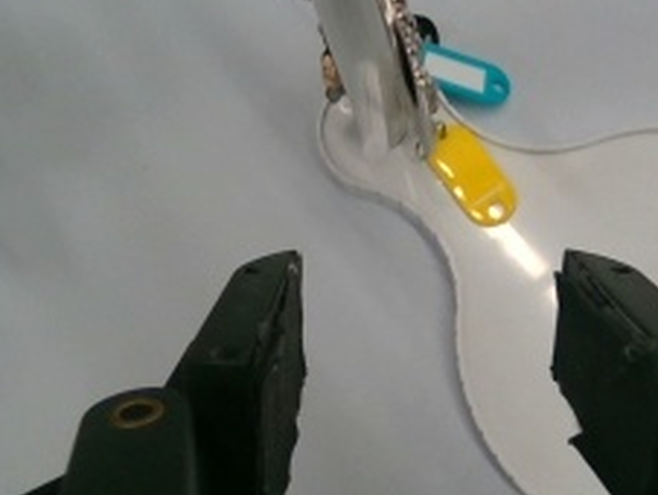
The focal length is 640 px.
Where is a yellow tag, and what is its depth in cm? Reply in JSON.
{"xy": [473, 179], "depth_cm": 27.0}
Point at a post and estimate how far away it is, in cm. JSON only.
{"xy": [345, 4], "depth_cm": 17.7}
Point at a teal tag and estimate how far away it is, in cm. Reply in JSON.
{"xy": [467, 74], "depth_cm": 27.9}
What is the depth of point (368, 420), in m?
0.27
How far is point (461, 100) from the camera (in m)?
0.29
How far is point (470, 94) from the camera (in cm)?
28.0
